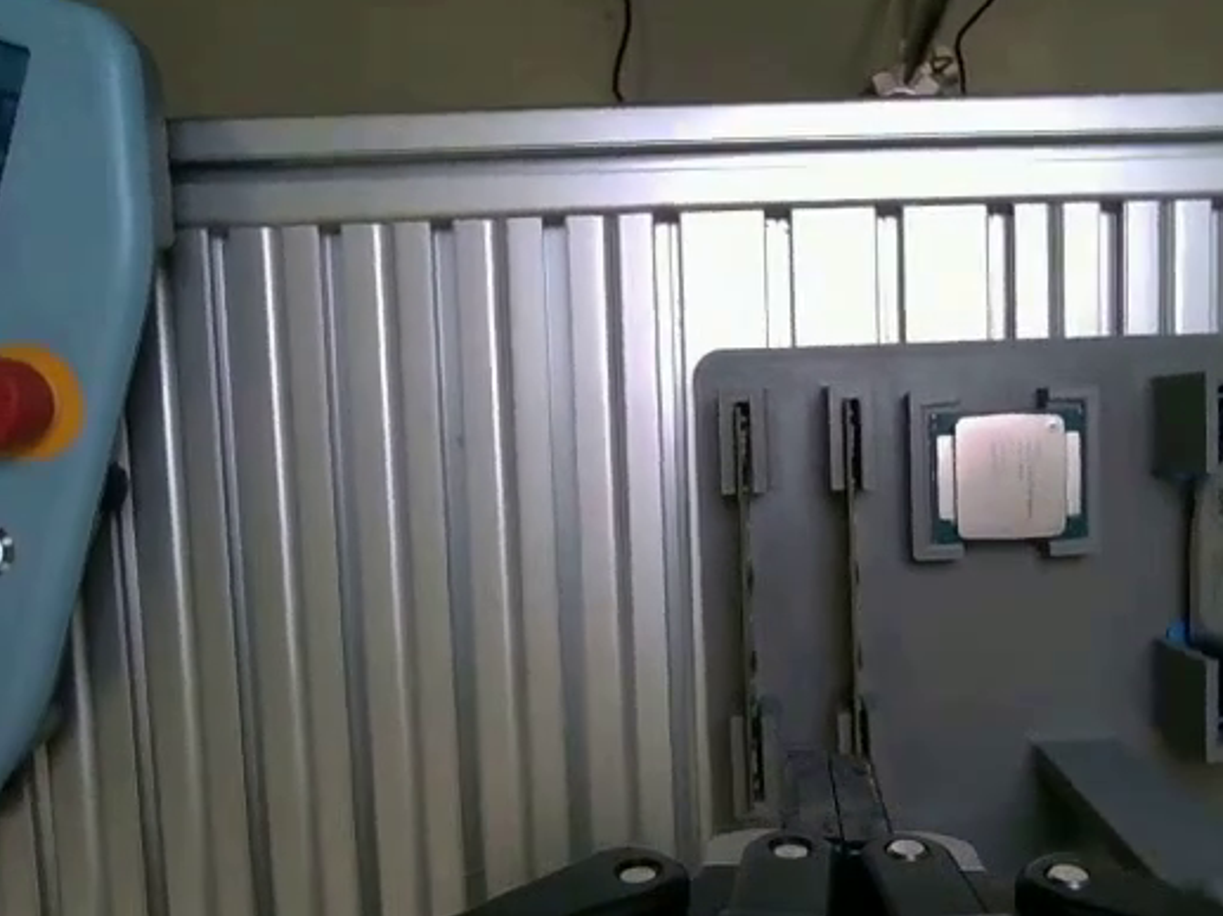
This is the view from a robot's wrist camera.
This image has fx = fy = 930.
Going straight from the square silver processor chip at [1011, 453] to the grey plastic holder block at [994, 652] covers 7.2 centimeters.
The estimated depth of the grey plastic holder block at [994, 652] from the camera is 33.2 centimeters.
Width-wise, the square silver processor chip comes in at 4.0 centimeters.
The distance between the lens and the square silver processor chip is 31.4 centimeters.
